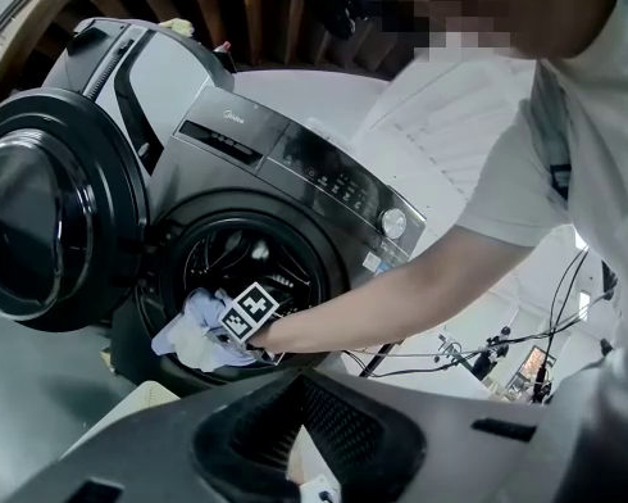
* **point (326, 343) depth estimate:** 0.276 m.
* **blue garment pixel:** (192, 329)
